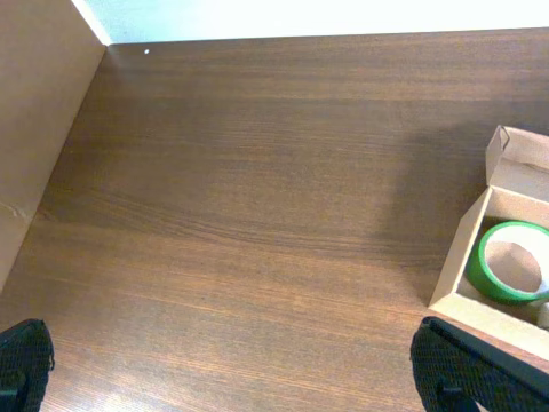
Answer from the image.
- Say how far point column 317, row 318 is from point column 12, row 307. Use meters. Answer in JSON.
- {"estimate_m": 0.492}
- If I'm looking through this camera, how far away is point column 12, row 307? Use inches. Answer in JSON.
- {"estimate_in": 22.3}
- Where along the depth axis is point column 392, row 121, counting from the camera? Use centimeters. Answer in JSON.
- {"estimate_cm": 60.4}
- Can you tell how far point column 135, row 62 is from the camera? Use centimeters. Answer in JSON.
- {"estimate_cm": 75.8}
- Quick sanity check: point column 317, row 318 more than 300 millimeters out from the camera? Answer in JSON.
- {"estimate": true}
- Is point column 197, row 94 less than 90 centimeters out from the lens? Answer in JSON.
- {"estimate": true}
